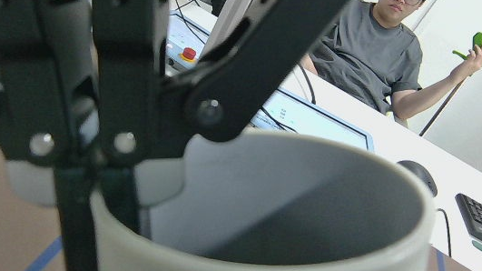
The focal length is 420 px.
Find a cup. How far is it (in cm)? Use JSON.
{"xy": [280, 220], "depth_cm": 16.6}
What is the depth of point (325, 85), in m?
1.245
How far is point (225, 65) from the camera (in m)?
0.090
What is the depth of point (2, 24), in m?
0.088
